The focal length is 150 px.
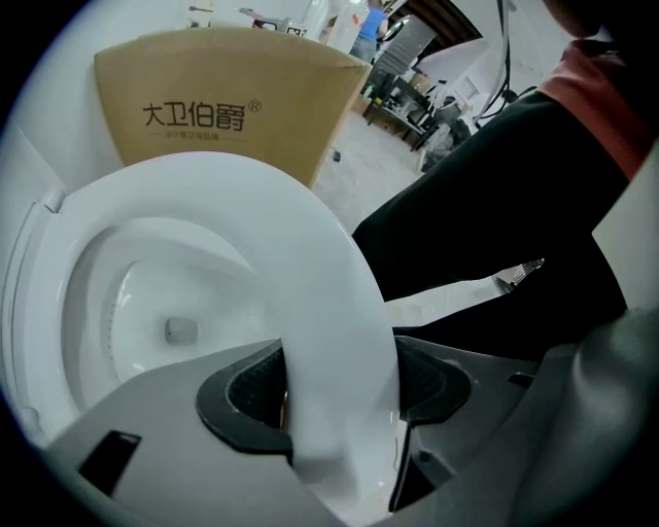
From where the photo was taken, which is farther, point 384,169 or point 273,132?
point 384,169

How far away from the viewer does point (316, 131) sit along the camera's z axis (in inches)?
13.42

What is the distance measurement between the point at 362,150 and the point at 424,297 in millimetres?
1358

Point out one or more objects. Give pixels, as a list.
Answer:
- brown printed box [226,112]

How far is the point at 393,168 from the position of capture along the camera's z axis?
140.3 cm

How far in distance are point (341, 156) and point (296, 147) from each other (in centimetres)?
83.7

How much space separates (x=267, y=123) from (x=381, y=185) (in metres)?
1.035

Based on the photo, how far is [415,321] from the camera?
32.51 inches

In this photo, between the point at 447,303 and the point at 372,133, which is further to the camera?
the point at 372,133

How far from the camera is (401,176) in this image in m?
1.403

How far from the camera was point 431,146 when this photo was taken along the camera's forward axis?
2031 millimetres

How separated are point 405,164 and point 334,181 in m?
1.322

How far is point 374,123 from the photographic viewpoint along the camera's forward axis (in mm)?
1900

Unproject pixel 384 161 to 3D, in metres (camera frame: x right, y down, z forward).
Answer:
(0.506, -1.019, 1.376)

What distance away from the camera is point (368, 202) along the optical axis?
3.209 feet

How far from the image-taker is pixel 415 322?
32.38 inches

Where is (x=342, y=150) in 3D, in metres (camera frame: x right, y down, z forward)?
(0.063, -0.894, 1.099)
